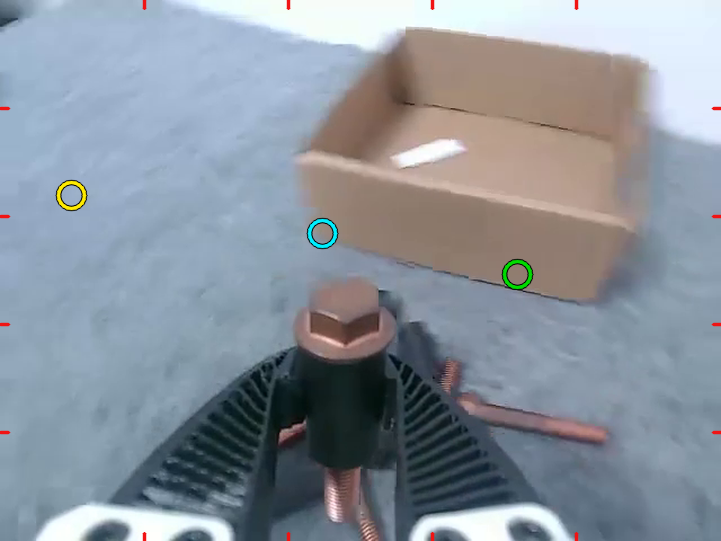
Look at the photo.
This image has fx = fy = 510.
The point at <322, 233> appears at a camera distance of 13.1 inches.
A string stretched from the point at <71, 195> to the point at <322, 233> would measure 8.0 inches.
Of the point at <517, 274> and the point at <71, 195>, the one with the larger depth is the point at <71, 195>.
